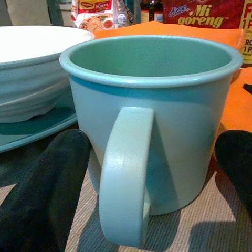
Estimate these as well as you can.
additional distance the spot at x=205, y=34 beyond the spot at x=174, y=172	20 centimeters
additional distance the spot at x=96, y=16 beyond the teal mug at x=149, y=120	33 centimeters
additional distance the spot at x=79, y=112 beyond the spot at x=108, y=144	4 centimeters
the spot at x=20, y=86 z distance from camera	14 centimeters
the spot at x=100, y=46 range from camera	13 centimeters
